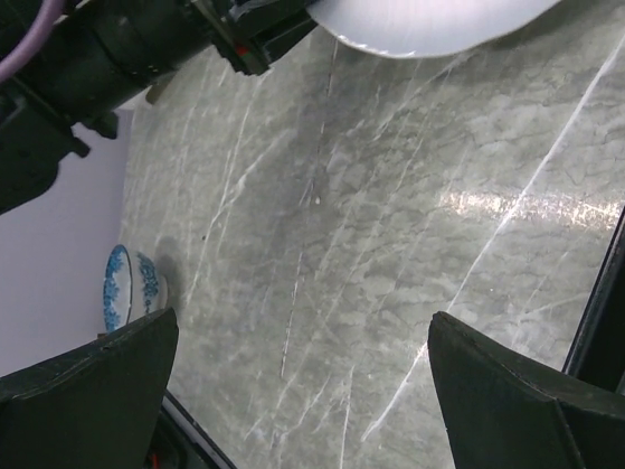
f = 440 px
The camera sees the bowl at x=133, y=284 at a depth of 49.8 cm.
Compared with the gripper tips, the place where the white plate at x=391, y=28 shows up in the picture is higher.
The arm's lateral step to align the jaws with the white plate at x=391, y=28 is 4.4 cm right.
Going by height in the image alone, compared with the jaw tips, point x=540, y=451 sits lower.
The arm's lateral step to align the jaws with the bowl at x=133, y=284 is 20.2 cm left.
